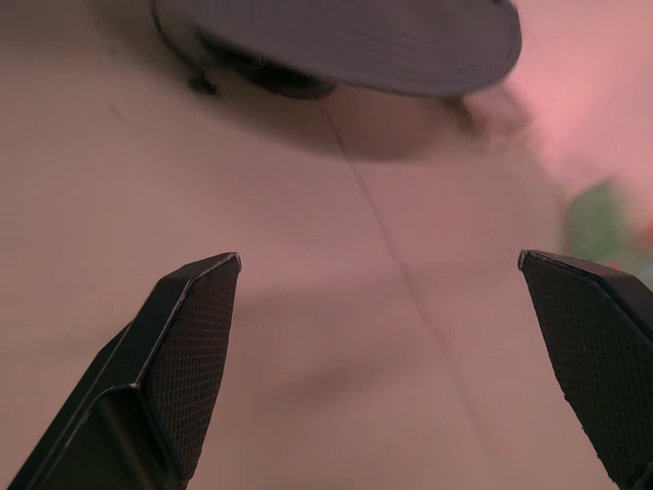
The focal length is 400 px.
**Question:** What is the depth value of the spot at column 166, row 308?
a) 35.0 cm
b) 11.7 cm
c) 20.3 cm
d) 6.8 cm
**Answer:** d

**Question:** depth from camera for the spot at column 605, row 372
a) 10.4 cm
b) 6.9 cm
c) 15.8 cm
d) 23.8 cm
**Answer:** b

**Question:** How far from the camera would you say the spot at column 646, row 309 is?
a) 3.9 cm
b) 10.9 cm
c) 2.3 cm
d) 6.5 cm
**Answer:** d

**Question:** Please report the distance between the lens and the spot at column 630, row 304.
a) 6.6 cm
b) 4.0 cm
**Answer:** a

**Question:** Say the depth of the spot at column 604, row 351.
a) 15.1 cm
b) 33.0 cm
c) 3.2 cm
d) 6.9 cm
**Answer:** d

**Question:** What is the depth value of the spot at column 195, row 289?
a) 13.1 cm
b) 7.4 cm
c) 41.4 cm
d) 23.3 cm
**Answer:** b

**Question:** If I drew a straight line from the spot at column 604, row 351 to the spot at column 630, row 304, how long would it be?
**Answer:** 0.9 cm

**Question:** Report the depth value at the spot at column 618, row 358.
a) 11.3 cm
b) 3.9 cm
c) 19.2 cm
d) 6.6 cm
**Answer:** d

